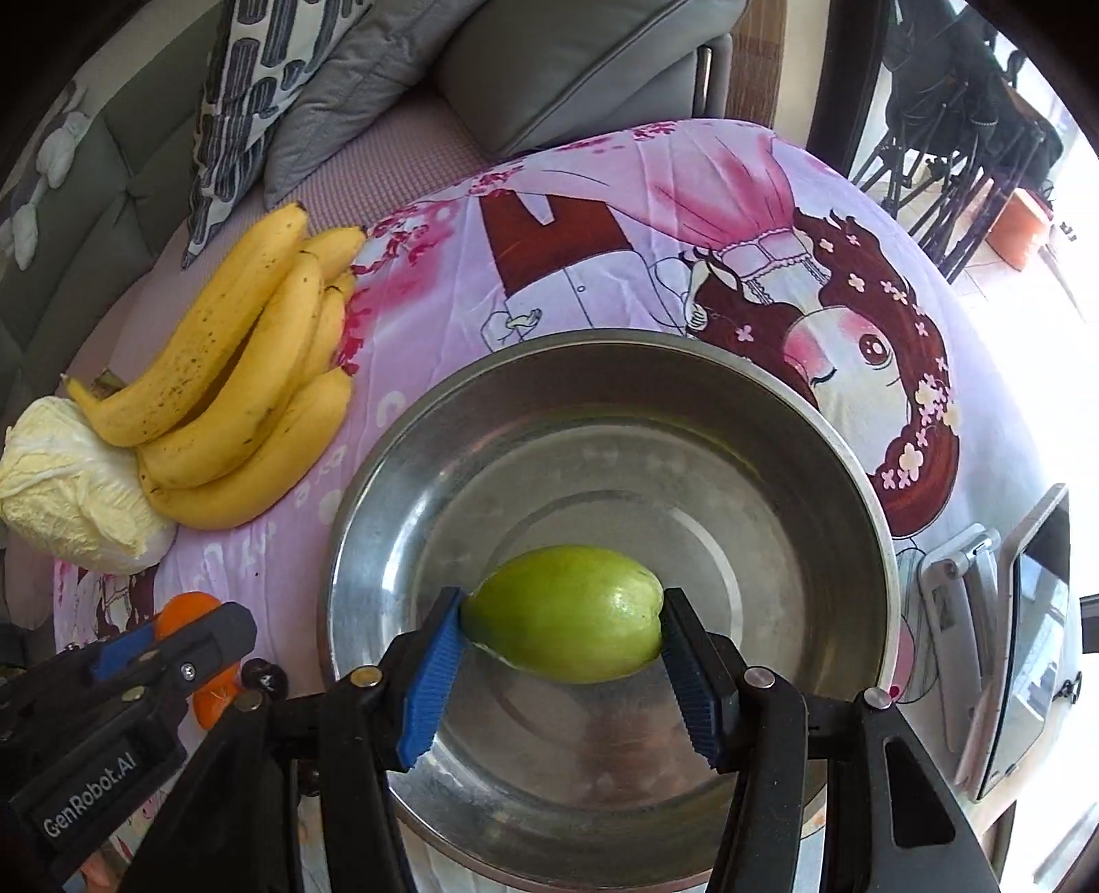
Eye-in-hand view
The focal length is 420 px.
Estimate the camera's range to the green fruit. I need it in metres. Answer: 0.096 m.
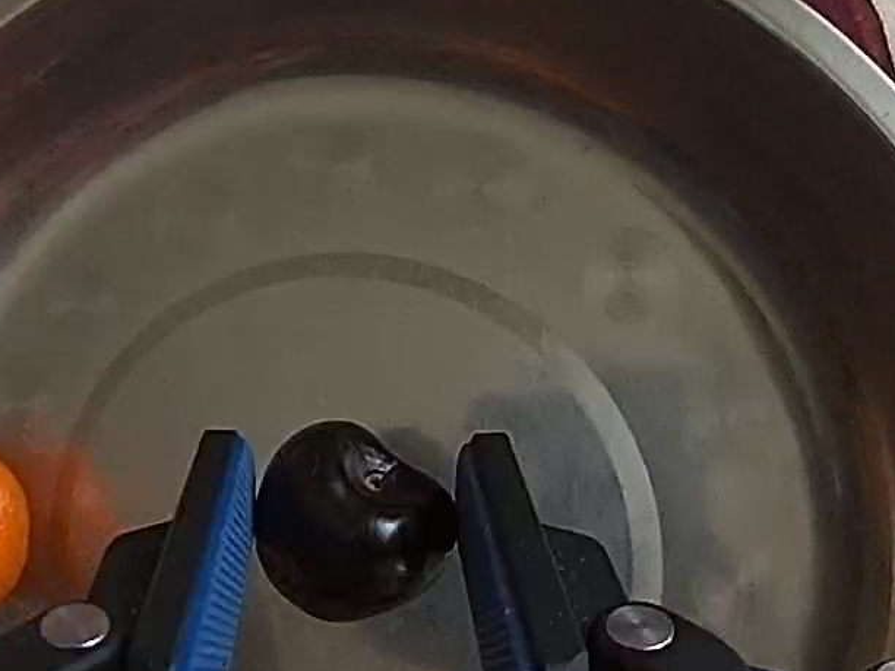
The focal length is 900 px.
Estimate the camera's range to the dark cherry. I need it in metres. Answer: 0.116 m.
